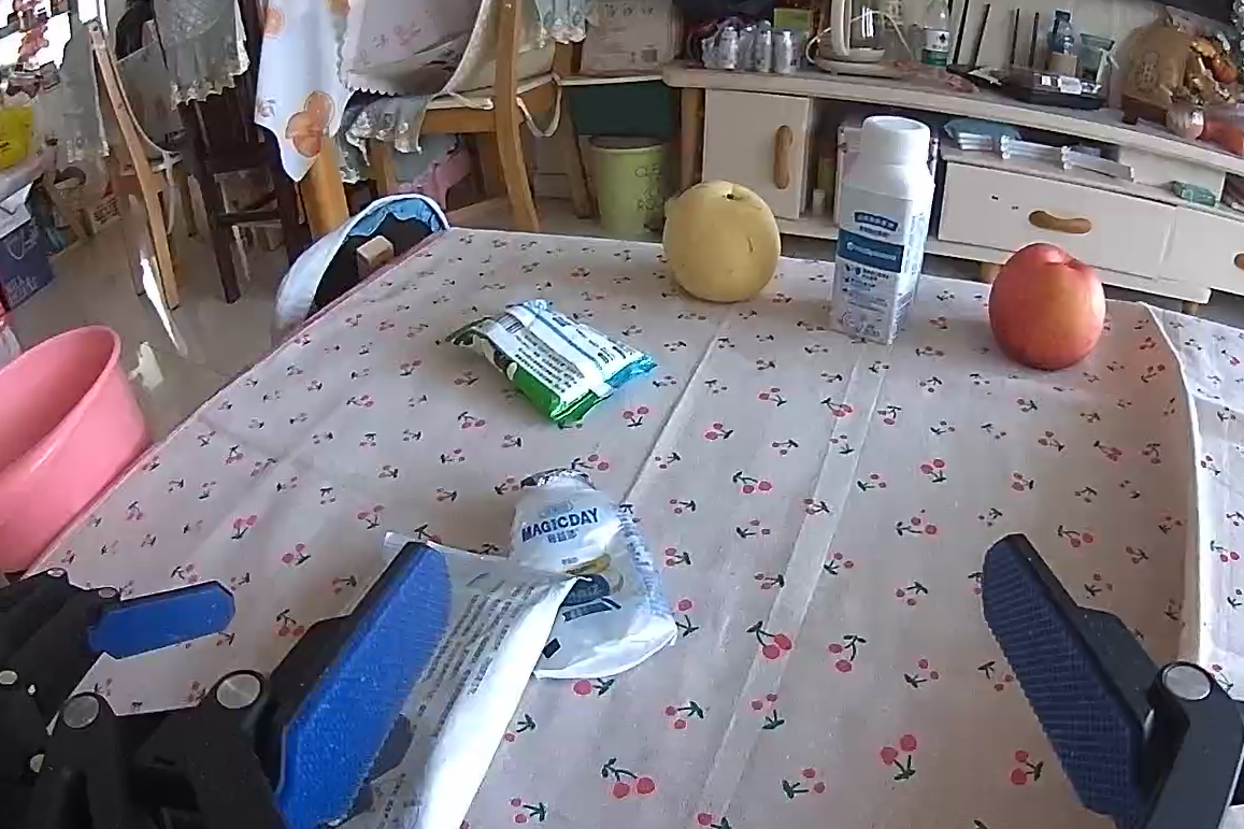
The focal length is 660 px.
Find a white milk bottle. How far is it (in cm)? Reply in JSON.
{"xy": [887, 186], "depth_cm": 35.7}
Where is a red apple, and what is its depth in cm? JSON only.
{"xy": [1048, 298], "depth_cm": 36.0}
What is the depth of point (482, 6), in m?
1.193
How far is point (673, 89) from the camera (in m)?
1.496
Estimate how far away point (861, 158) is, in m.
0.366
